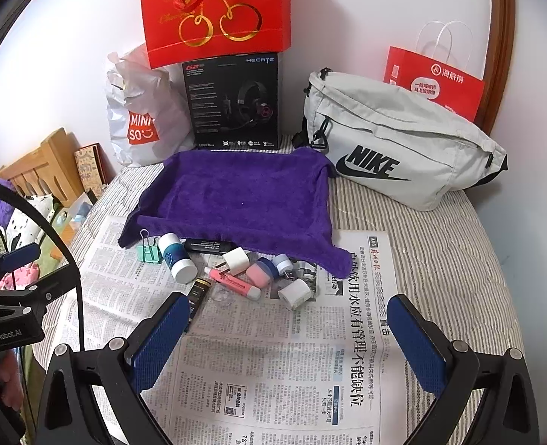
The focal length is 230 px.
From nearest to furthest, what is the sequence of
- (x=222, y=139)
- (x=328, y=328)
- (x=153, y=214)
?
(x=328, y=328) → (x=153, y=214) → (x=222, y=139)

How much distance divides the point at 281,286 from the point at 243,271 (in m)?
0.057

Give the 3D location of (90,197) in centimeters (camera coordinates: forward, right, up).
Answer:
(61.7, -63.9, 9.0)

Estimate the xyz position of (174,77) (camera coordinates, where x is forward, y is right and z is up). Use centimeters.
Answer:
(46.9, -25.8, 36.9)

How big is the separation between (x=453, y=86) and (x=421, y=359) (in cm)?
54.9

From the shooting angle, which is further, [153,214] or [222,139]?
[222,139]

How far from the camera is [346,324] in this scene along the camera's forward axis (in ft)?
0.830

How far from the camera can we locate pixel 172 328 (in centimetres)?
8.8

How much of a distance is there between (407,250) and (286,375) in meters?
0.262

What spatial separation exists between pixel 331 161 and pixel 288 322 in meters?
0.309

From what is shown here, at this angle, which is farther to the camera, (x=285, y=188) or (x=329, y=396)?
(x=285, y=188)

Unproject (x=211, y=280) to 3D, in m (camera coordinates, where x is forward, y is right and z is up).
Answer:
(0.309, -0.088, -0.081)

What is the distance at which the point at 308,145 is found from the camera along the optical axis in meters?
0.539

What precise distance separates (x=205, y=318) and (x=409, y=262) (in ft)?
1.008

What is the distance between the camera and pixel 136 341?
0.067 meters

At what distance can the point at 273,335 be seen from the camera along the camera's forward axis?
0.250 m

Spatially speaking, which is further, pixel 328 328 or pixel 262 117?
pixel 262 117

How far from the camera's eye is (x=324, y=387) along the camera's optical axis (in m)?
0.204

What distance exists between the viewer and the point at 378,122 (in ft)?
1.187

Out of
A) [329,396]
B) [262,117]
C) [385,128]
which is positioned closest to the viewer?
[329,396]

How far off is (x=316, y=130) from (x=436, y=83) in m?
0.297

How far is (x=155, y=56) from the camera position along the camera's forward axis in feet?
1.199

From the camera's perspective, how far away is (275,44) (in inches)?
13.40
